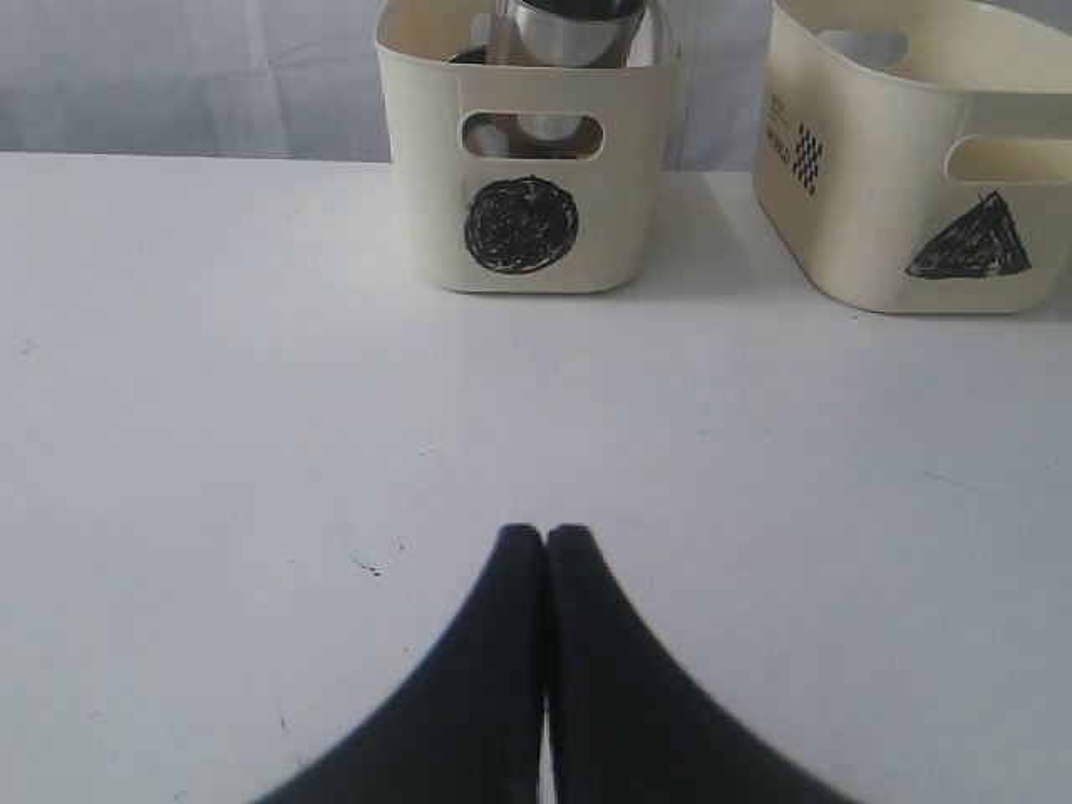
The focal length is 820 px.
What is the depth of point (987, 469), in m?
0.401
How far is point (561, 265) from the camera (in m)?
0.501
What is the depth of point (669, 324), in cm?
49.9
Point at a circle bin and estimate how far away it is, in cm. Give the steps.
Pixel: (511, 221)
Edge pixels: (391, 146), (664, 146)
Span in the image = 664 − 391 = 273 px
Actual span ≈ 15.6 cm
Depth = focal length × actual span ÷ span in the image = 820 × 15.6 ÷ 273 = 46.9 cm
